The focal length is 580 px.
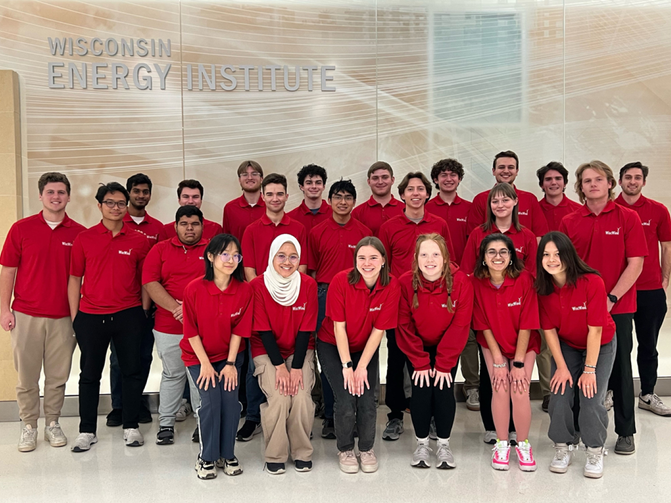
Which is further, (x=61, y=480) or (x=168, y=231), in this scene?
(x=168, y=231)

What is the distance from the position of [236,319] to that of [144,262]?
0.91 meters

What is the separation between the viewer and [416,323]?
3.62 meters

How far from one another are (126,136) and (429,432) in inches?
146

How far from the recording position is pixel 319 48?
5437 millimetres

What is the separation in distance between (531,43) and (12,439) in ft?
18.4

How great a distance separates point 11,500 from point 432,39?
195 inches

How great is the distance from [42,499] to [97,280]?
1.40 metres

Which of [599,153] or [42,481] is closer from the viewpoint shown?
[42,481]

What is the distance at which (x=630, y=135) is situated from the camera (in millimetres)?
5552

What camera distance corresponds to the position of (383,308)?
3524 millimetres

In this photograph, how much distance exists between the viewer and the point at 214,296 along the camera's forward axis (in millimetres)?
3494

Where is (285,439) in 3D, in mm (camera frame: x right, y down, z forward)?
(-304, 1145, 3514)

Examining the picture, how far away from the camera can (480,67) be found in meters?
5.54

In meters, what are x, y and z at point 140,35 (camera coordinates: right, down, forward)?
(-1.78, -1.97, 5.25)

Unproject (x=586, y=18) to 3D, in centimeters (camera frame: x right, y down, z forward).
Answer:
(241, -224, 553)

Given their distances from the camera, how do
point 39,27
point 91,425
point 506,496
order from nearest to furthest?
point 506,496 → point 91,425 → point 39,27

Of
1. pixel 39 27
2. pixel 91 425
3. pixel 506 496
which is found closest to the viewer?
pixel 506 496

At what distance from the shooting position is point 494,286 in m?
3.59

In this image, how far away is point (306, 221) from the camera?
4.69 meters

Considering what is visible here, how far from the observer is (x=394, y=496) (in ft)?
10.4

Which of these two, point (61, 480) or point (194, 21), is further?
point (194, 21)

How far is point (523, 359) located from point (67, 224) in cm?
326
